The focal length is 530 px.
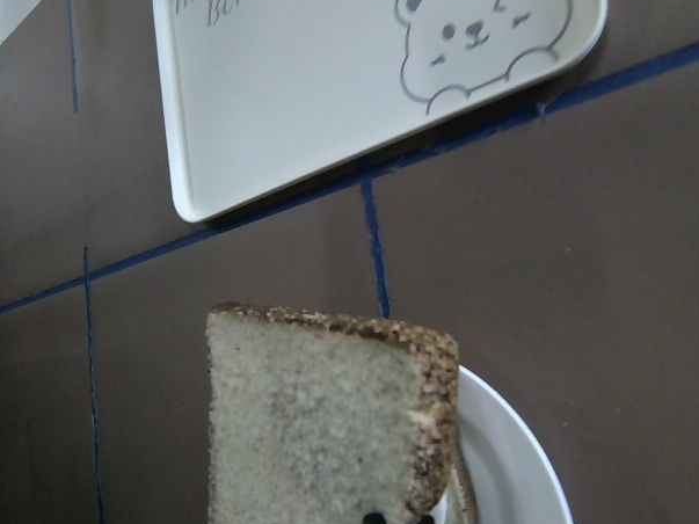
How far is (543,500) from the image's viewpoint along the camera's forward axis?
27.2 centimetres

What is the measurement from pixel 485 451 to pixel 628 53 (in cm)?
22.8

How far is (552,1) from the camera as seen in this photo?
11.93 inches

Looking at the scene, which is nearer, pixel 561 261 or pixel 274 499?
pixel 274 499

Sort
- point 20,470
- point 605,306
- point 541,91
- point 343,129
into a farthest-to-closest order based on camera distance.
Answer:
point 20,470
point 343,129
point 541,91
point 605,306

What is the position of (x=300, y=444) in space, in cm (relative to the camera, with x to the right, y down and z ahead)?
(-1.3, 5.0, 14.7)

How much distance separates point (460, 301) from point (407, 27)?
0.624ft

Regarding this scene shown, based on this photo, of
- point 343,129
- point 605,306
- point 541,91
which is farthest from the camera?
point 343,129

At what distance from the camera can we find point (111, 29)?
618 mm

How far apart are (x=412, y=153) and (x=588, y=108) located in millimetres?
111

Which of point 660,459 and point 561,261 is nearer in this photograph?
point 660,459

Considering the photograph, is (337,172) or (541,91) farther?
(337,172)

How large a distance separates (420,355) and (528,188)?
0.686 ft

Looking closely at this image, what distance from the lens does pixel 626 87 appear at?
0.280 m

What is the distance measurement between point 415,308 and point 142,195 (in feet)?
1.141

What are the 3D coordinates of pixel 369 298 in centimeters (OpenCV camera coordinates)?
(1.4, 2.5, 37.2)

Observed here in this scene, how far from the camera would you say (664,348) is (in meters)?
0.263

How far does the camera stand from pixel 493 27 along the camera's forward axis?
325mm

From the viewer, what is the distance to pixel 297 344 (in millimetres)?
149

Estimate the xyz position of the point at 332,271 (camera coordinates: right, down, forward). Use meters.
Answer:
(-0.013, 0.007, 0.394)

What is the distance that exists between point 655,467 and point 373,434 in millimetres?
202

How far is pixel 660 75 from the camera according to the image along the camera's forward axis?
270 mm

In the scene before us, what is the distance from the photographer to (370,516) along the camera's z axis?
13.2cm
